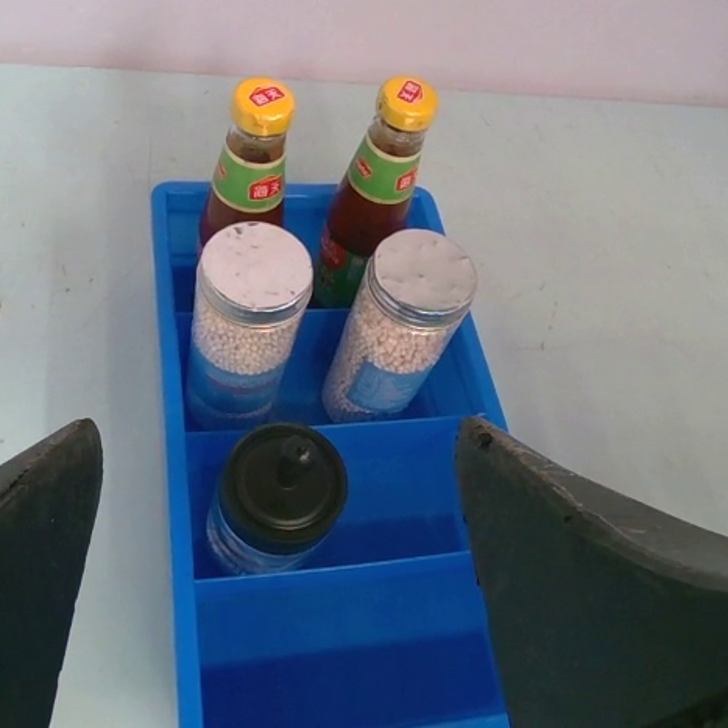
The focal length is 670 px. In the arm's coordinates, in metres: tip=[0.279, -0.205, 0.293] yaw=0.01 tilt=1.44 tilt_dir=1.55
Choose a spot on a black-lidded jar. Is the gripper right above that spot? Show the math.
Black-lidded jar: pixel (279, 501)
Spot straight below the gripper: (205, 614)
Offset right in the picture ≈ 0.029 m
Offset up in the picture ≈ 0.047 m
Picture right, in the arm's axes = (cos(yaw), sin(yaw)) = (cos(0.01), sin(0.01)) = (1.000, 0.010)
Picture up, in the arm's axes = (-sin(yaw), cos(yaw)) = (-0.010, 1.000)
Move = offset right × picture right + offset up × picture up = 0.029 × (1.000, 0.010) + 0.047 × (-0.010, 1.000) = (0.029, 0.047) m
Goal = tip + move = (0.279, -0.205) + (0.029, 0.047) = (0.308, -0.158) m
Length of the move = √(0.029² + 0.047²) = 0.055 m
Lined up (within 0.02 m)? 0.055 ≥ 0.02, so no
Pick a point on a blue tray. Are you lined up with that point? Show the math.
Blue tray: pixel (339, 643)
Spot straight below the gripper: (205, 614)
Offset right in the picture ≈ 0.085 m
Offset up in the picture ≈ 0.001 m
Picture right, in the arm's axes = (cos(yaw), sin(yaw)) = (cos(0.01), sin(0.01)) = (1.000, 0.010)
Picture up, in the arm's axes = (-sin(yaw), cos(yaw)) = (-0.010, 1.000)
Move = offset right × picture right + offset up × picture up = 0.085 × (1.000, 0.010) + 0.001 × (-0.010, 1.000) = (0.085, 0.002) m
Goal = tip + move = (0.279, -0.205) + (0.085, 0.002) = (0.364, -0.203) m
Length of the move = √(0.085² + 0.002²) = 0.085 m
Lined up (within 0.02 m)? 0.085 ≥ 0.02, so no
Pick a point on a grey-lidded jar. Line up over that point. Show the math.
Grey-lidded jar: pixel (417, 284)
Spot straight below the gripper: (205, 614)
Offset right in the picture ≈ 0.095 m
Offset up in the picture ≈ 0.151 m
Picture right, in the arm's axes = (cos(yaw), sin(yaw)) = (cos(0.01), sin(0.01)) = (1.000, 0.010)
Picture up, in the arm's axes = (-sin(yaw), cos(yaw)) = (-0.010, 1.000)
Move = offset right × picture right + offset up × picture up = 0.095 × (1.000, 0.010) + 0.151 × (-0.010, 1.000) = (0.093, 0.152) m
Goal = tip + move = (0.279, -0.205) + (0.093, 0.152) = (0.372, -0.053) m
Length of the move = √(0.093² + 0.152²) = 0.178 m
Lined up before the move (within 0.02 m)? 0.178 ≥ 0.02, so no
